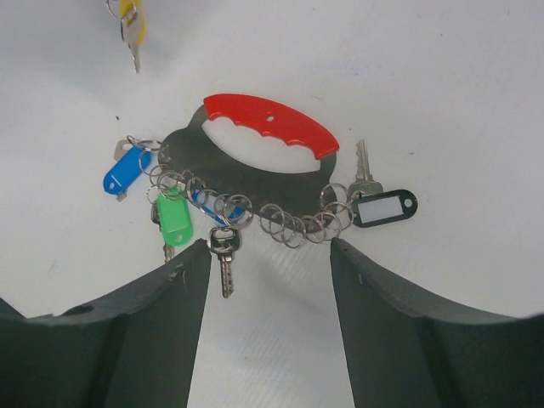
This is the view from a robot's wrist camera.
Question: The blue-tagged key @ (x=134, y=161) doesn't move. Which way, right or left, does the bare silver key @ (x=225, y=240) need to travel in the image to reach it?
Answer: Left.

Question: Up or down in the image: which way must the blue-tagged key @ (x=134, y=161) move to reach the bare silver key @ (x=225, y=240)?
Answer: Down.

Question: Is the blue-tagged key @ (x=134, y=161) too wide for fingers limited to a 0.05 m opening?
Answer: Nope.

